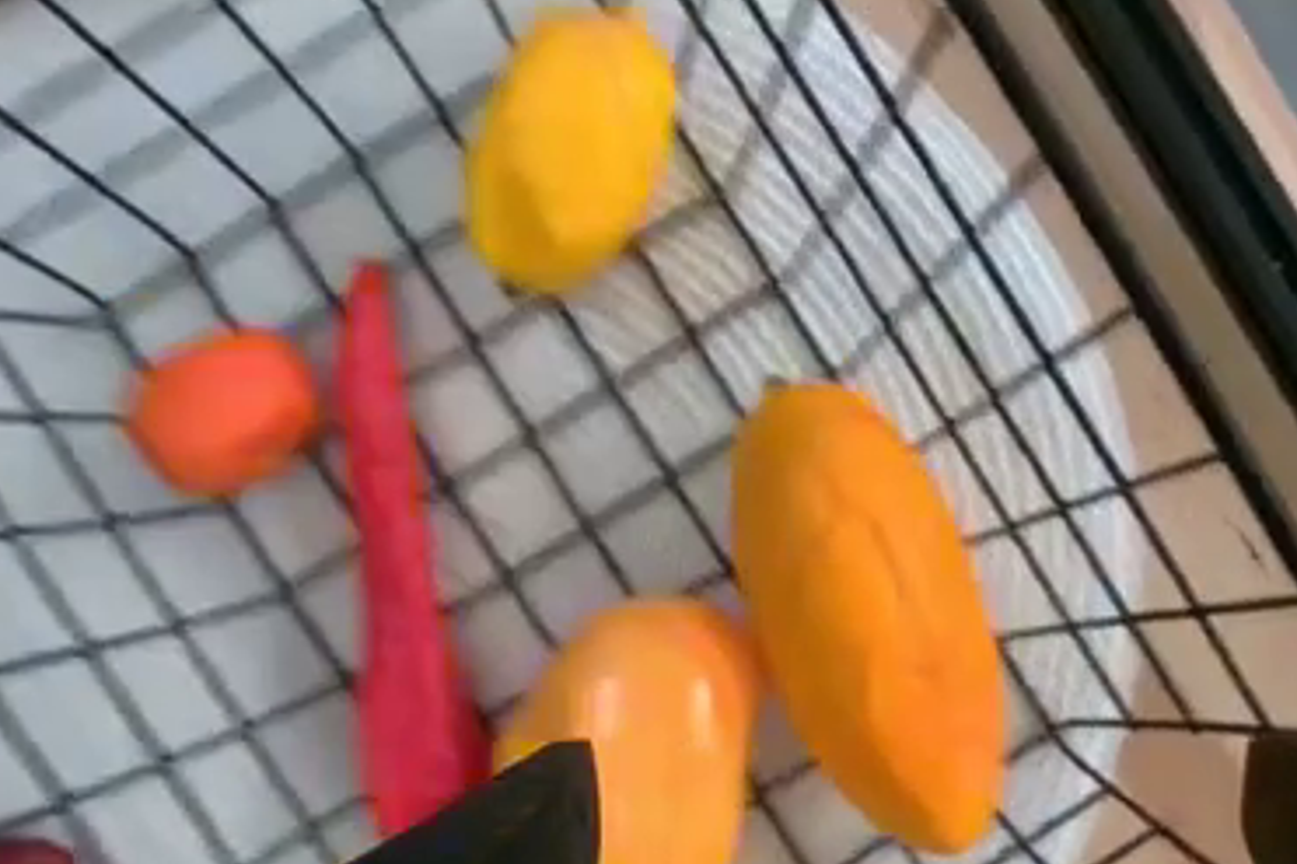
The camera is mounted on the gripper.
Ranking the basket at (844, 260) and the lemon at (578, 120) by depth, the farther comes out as the basket.
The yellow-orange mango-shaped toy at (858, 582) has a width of 5.1cm.
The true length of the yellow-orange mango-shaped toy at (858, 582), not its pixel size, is 11.6cm.
